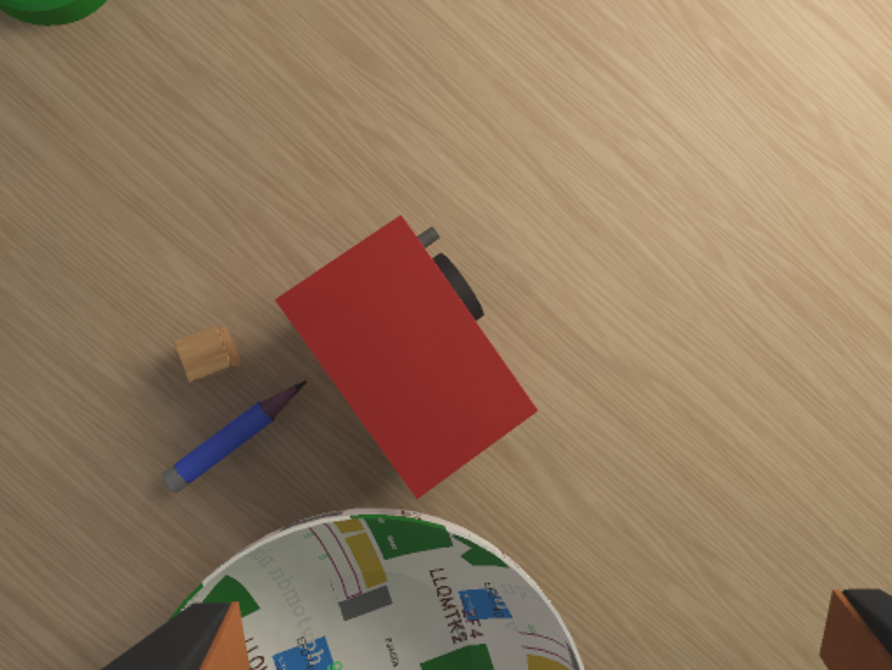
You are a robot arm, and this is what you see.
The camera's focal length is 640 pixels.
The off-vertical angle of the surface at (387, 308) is 90 degrees.
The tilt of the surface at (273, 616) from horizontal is 34 degrees.
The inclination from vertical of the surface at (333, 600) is 90 degrees.
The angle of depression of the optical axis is 86 degrees.
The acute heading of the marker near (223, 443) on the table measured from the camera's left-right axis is 37 degrees.
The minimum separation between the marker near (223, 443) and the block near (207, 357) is 2.5 centimetres.
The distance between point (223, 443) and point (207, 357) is 5.3 centimetres.
